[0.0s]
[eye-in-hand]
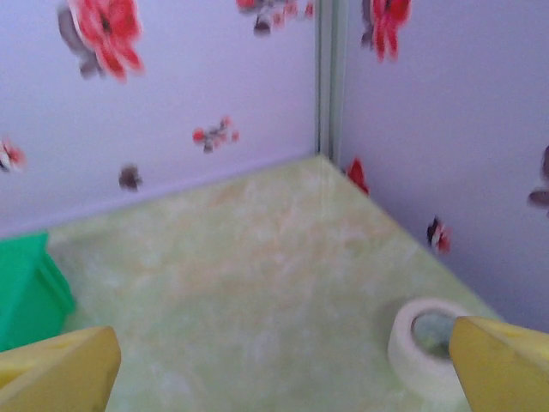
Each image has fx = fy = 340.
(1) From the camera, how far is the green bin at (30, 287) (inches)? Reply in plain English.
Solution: The camera is 10.7 inches from the green bin at (30, 287).
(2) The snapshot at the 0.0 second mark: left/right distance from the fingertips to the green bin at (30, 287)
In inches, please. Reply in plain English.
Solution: It comes to 8.1 inches to the left.
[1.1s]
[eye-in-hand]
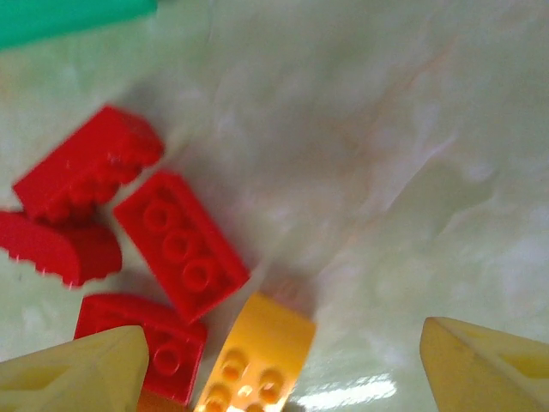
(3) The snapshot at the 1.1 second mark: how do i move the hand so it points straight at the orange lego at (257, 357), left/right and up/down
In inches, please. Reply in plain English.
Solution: 0.4 inches to the left and 1.4 inches down to line up with the orange lego at (257, 357).
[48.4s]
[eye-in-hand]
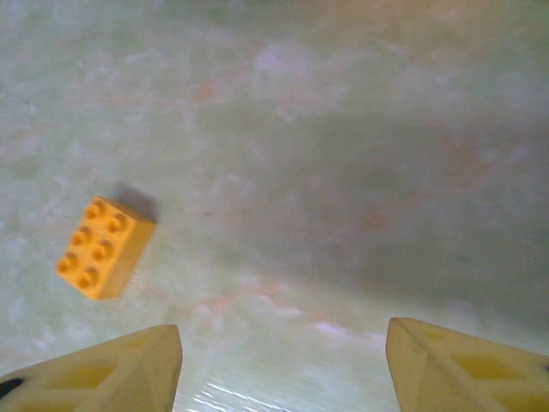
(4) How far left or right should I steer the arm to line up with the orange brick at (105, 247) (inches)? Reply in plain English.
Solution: From here, 3.6 inches to the left.
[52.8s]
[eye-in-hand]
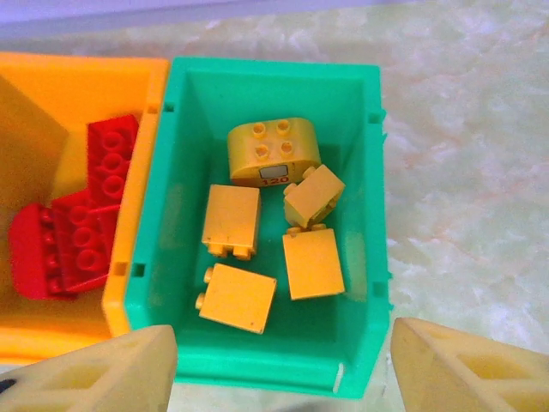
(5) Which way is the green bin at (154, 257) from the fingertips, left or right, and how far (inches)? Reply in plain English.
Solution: About 2.4 inches to the left.
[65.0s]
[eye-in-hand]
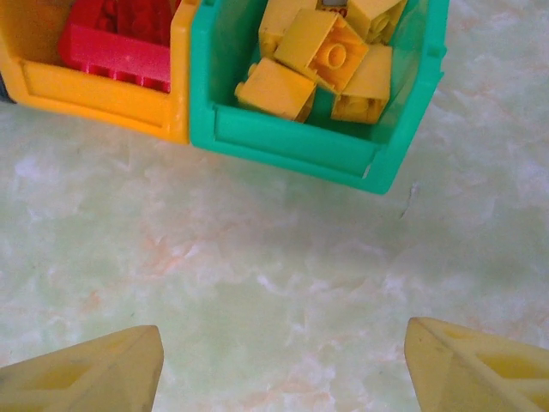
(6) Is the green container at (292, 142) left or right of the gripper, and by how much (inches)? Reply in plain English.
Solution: That's 0.3 inches to the right.
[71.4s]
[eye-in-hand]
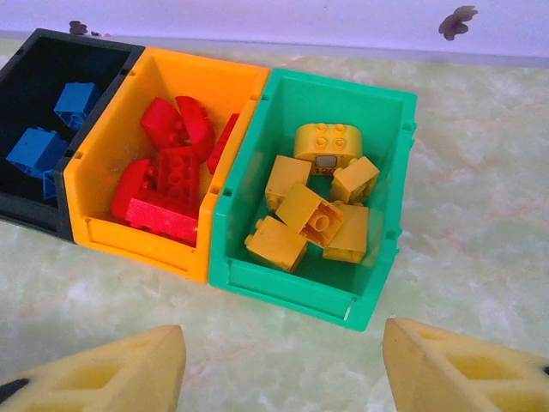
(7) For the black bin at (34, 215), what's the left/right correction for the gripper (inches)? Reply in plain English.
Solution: 8.2 inches to the left to line up with the black bin at (34, 215).
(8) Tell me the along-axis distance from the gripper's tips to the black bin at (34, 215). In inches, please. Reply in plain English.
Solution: The black bin at (34, 215): 7.2 inches.
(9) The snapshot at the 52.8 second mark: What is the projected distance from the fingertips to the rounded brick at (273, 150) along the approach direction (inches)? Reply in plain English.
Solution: About 5.5 inches along the axis.
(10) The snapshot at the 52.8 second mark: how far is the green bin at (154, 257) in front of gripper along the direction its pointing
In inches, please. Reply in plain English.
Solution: 2.6 inches more.
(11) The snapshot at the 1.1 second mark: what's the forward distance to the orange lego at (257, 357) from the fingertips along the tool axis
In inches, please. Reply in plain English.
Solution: 0.9 inches forward.
